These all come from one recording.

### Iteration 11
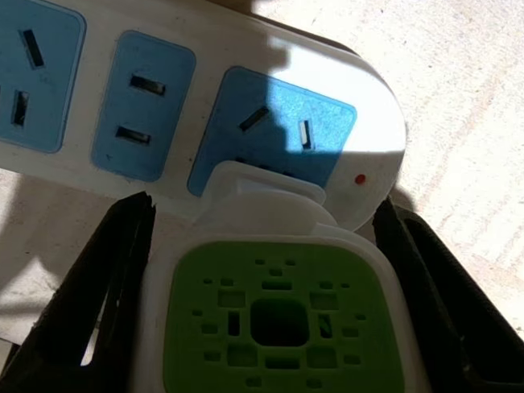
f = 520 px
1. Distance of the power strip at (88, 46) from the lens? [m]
0.135 m.

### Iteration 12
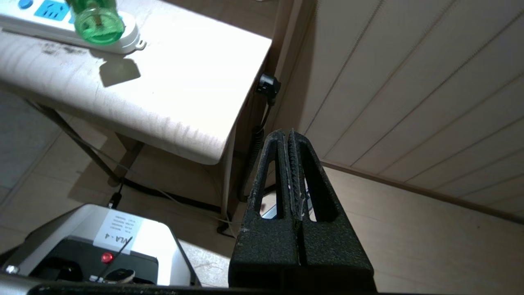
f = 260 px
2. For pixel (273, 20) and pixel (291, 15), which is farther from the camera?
It's pixel (273, 20).
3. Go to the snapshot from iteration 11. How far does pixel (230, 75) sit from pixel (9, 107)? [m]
The distance is about 0.061 m.
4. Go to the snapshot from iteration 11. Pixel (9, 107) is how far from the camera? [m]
Pixel (9, 107) sits about 0.139 m away.
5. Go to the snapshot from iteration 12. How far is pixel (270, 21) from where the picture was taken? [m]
It's 0.426 m away.
